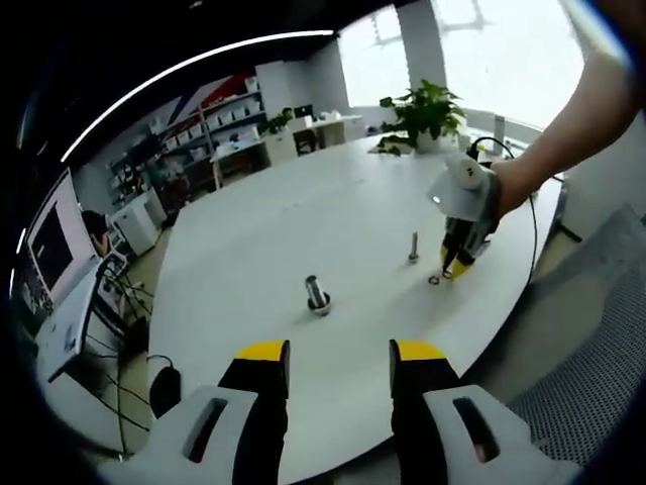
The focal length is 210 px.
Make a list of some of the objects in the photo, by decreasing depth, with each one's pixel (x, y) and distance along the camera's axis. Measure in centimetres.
1. storage shelf: [201, 139], 373.0 cm
2. computer monitor: [301, 111], 318.1 cm
3. white cabinet: [355, 129], 297.0 cm
4. green potted plant: [279, 122], 280.4 cm
5. white cabinet: [280, 148], 262.1 cm
6. green potted plant: [429, 112], 71.7 cm
7. small metal bolt: [413, 257], 35.7 cm
8. small metal bolt: [316, 294], 29.0 cm

